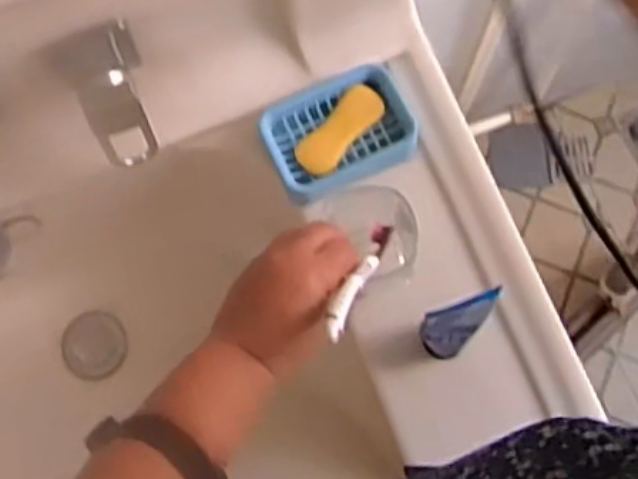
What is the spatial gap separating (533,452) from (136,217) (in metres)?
0.57

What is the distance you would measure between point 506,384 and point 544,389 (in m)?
0.03

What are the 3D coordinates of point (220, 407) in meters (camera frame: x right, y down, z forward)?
(-0.059, 0.100, 0.515)

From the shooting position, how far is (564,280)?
1476 mm

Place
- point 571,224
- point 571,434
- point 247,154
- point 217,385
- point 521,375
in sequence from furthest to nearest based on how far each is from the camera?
point 571,224 → point 247,154 → point 521,375 → point 217,385 → point 571,434

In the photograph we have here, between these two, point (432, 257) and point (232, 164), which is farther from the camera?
point (232, 164)

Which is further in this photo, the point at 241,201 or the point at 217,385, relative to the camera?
the point at 241,201

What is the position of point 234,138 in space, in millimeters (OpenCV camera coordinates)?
(-80, -94, 812)

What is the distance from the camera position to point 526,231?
1499 mm

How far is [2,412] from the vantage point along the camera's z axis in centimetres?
84.5

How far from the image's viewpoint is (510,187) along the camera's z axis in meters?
1.51

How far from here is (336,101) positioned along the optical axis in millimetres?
729

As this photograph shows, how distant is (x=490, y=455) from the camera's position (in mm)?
390

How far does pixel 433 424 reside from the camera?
26.50 inches

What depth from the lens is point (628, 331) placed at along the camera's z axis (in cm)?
135.0

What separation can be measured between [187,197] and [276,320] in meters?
0.32

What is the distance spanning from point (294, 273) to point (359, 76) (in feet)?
0.76

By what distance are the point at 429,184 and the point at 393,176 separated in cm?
3.2

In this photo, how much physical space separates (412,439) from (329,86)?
0.30 m

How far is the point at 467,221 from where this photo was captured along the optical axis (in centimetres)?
71.2

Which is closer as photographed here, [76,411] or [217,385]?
[217,385]

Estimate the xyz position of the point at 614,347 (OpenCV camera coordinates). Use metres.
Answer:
(0.474, 0.173, 1.371)

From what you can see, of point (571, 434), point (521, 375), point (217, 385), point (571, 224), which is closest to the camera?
point (571, 434)
